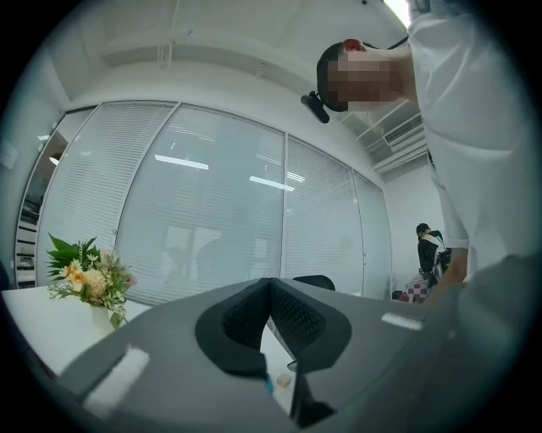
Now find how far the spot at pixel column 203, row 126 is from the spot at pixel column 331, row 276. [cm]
171.7 centimeters

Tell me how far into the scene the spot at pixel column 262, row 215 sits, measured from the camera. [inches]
Around 35.4 inches.

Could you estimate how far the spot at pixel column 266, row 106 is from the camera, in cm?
121.2 centimeters from the camera.

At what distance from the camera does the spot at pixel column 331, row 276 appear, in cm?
The depth is 103.2 centimeters.

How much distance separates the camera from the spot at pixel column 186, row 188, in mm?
It's roughly 725 millimeters from the lens.

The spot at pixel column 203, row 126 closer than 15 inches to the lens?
No

